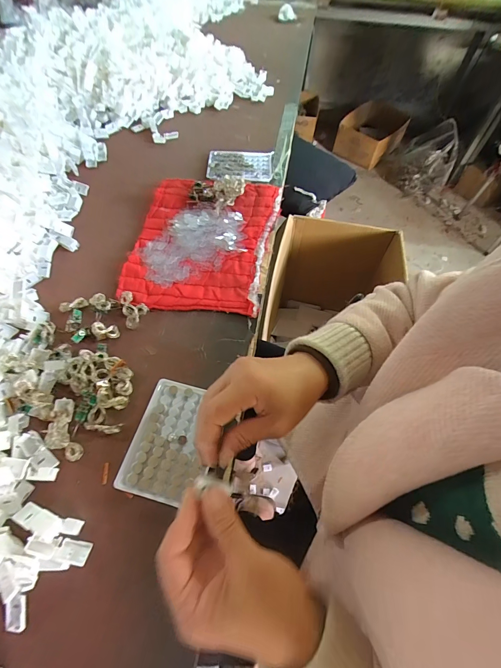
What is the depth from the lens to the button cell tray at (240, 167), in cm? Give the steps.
Edges: (207, 163), (272, 167)
Physical size parallel to the image plane ≈ 13.4 cm
Size in pixels = √((272 - 207)² + (167 - 163)²) = 65 px
Focal length ≈ 310 px
Depth = focal length · physical size / size in pixels = 310 · 13.4 / 65 = 63.9 cm
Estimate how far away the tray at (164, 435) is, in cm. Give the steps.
Edges: (196, 387), (147, 499)
Physical size parallel to the image plane ≈ 14.3 cm
Size in pixels = √((196 - 147)² + (499 - 387)²) = 122 px
Depth = focal length · physical size / size in pixels = 310 · 14.3 / 122 = 36.3 cm
